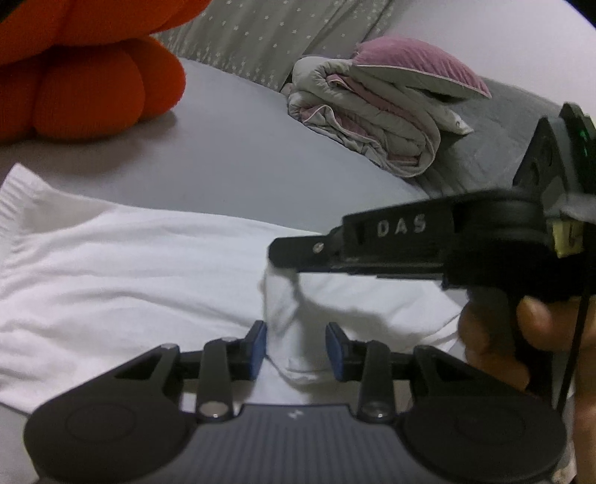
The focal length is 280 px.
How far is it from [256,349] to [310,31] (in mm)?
2334

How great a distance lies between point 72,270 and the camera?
0.11 meters

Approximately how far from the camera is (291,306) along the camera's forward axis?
171mm

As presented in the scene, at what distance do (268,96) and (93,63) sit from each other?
79.4 cm

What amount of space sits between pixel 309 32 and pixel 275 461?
237.4cm

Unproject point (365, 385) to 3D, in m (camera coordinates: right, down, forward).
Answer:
(0.021, 0.035, 0.073)

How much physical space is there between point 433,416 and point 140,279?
0.471 ft

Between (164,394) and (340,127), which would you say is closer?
(164,394)

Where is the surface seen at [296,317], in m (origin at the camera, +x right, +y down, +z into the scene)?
(0.002, 0.033, 0.168)

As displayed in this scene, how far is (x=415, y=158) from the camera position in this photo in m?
0.81

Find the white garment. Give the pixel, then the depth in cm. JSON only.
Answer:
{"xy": [123, 268], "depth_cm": 13.2}

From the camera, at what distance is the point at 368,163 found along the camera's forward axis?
0.73 metres

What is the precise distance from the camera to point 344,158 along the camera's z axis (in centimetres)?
61.4

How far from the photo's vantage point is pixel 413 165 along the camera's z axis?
0.81m

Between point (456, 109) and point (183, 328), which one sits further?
point (456, 109)

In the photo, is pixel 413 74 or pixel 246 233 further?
pixel 413 74

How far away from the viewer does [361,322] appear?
0.19m

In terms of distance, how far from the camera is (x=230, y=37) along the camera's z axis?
1.56 metres

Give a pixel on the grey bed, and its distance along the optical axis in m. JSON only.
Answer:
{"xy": [230, 164], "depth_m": 0.299}
